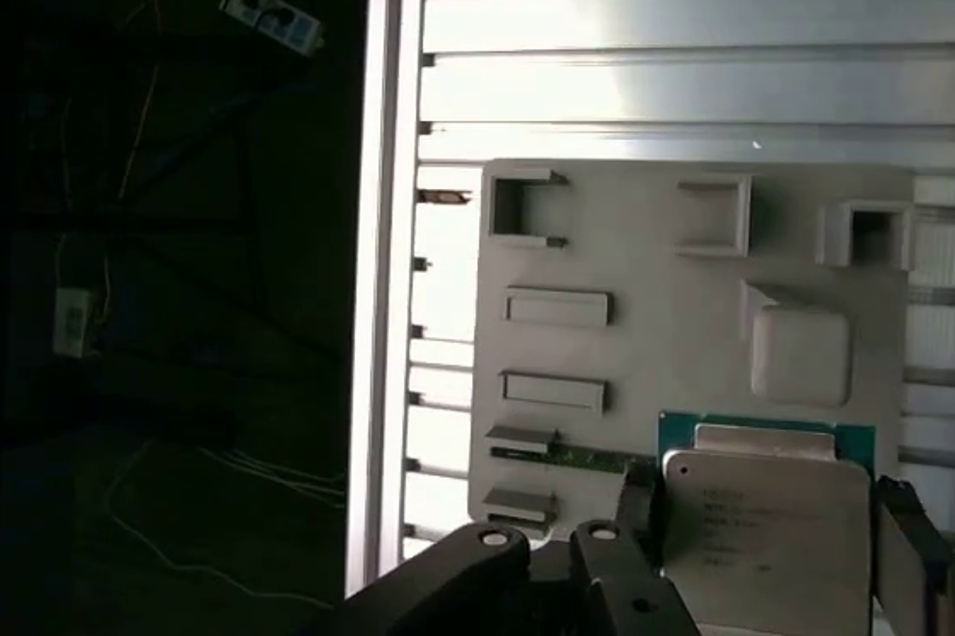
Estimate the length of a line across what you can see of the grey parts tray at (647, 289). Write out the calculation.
True span ~ 21.6 cm
Edges: (475, 346), (902, 355)
Apparent span = sqrt((902 - 475)**2 + (355 - 346)**2) = 427 px
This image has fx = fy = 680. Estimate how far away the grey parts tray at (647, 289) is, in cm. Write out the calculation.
Depth = focal length * true span / apparent span = 680 * 21.6 / 427 = 34.4 cm
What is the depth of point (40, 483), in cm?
149.2
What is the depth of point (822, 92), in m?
0.338
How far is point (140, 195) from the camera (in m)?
1.392
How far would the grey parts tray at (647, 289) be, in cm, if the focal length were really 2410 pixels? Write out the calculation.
Depth = focal length * true span / apparent span = 2410 * 21.6 / 427 = 121.9 cm
